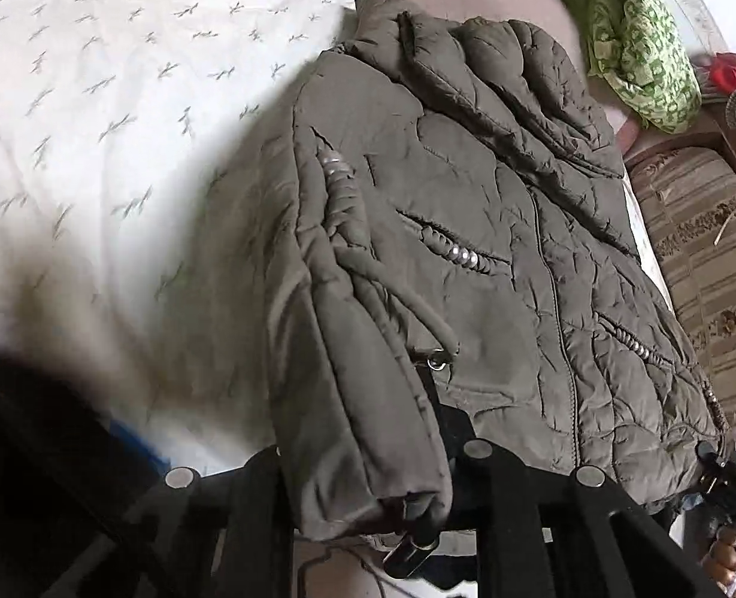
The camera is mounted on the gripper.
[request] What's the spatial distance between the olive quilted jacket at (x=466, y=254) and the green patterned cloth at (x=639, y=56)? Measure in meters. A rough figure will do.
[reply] 0.69 m or so.
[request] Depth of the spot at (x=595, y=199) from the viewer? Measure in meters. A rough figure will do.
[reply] Estimated at 0.37 m.
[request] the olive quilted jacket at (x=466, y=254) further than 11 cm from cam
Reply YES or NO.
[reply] YES
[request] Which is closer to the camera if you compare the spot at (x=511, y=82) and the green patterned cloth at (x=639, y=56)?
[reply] Pretty sure it's the spot at (x=511, y=82).
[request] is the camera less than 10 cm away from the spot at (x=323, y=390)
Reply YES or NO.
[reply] YES
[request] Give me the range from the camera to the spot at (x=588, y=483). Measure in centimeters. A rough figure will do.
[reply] That's 7 cm.
